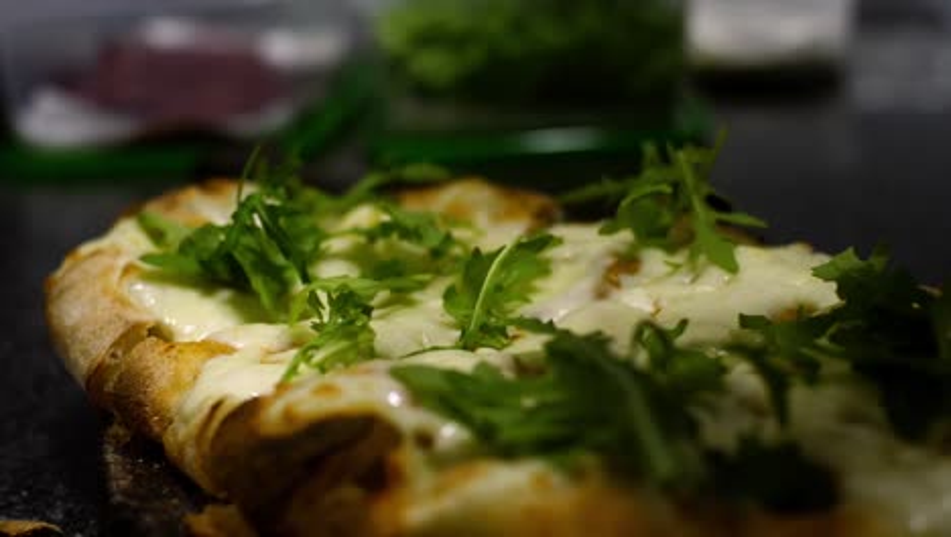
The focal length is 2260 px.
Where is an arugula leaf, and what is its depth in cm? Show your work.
Position in the image: (622, 420)
Opposite edges: (391, 371), (834, 481)
Span in pixels = √((834 − 391)² + (481 − 371)²) = 456 px
Real span ≈ 9.5 cm
Distance = focal length × real span ÷ span in pixels = 2260 × 9.5 ÷ 456 = 47.1 cm
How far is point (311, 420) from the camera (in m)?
0.49
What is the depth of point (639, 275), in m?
0.58
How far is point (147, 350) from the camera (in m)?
0.57
